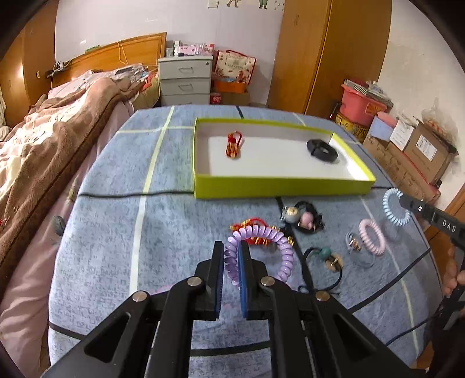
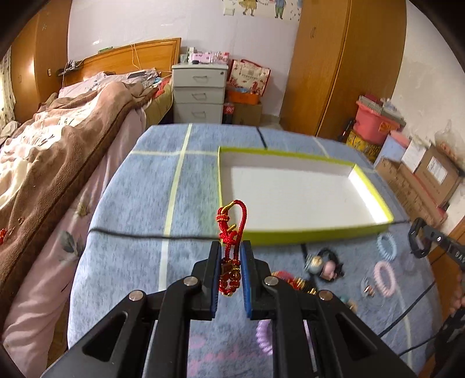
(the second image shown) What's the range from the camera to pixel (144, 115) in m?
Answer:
0.746
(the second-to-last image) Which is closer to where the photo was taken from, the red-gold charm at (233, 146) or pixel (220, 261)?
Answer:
pixel (220, 261)
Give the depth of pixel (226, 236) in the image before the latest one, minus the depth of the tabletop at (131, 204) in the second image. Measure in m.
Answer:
-0.036
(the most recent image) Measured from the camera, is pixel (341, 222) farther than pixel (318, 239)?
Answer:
yep
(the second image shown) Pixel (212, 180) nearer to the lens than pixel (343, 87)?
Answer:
yep
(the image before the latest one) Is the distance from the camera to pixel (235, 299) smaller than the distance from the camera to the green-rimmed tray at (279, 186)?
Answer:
yep
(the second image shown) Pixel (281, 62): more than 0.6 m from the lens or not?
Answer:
yep
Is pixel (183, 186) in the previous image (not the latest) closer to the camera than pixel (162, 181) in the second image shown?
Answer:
yep
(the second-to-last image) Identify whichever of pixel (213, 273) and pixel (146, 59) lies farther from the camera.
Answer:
pixel (146, 59)
